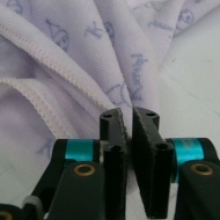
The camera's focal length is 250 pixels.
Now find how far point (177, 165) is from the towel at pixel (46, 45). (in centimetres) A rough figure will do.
10

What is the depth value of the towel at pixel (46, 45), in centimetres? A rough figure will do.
14

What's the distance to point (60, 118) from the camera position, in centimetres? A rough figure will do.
13

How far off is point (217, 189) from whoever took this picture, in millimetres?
64

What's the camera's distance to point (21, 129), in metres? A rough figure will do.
0.16

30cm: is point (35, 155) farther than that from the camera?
No.

